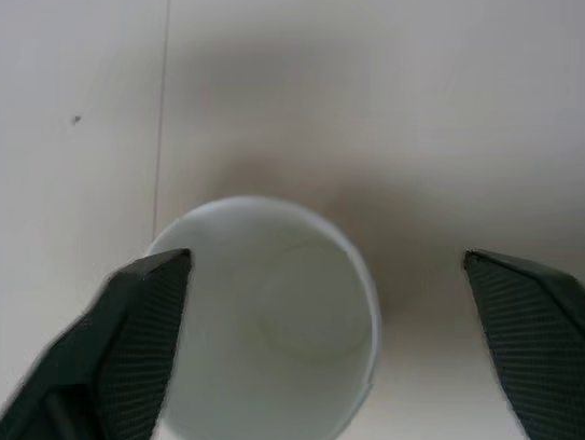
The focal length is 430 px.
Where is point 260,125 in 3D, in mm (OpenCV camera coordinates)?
(-16, -47, 212)

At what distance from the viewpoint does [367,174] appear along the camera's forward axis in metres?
0.190

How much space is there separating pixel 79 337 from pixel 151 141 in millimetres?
190

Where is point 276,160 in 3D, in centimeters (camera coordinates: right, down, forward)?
(-0.8, -2.9, 20.7)

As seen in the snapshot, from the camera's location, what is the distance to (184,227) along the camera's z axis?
118 mm

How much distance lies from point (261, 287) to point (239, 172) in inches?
2.47

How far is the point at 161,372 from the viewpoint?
3.17 inches

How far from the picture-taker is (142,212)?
0.769 feet

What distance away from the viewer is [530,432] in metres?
0.077

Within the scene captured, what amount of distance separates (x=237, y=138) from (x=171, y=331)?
14.4 cm

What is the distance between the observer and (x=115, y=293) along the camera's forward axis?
0.071m

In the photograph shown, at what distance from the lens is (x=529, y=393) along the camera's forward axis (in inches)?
3.05

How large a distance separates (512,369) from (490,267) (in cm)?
2.1

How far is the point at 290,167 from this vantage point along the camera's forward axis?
204 millimetres

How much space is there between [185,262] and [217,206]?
0.023 m

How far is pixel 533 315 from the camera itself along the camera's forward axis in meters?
0.076

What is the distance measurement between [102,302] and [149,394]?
19 mm

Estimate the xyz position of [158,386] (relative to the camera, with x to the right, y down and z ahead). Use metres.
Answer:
(-0.025, 0.032, 0.079)
